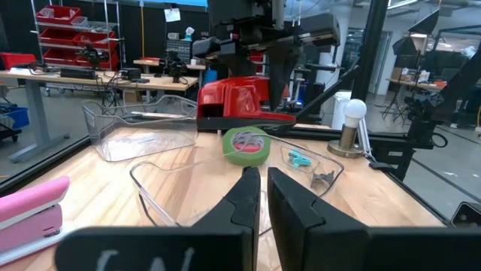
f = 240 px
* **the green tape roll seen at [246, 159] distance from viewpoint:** 55.0 cm.
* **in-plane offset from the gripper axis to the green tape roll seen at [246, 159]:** 0.4 cm to the left / 17.7 cm down.
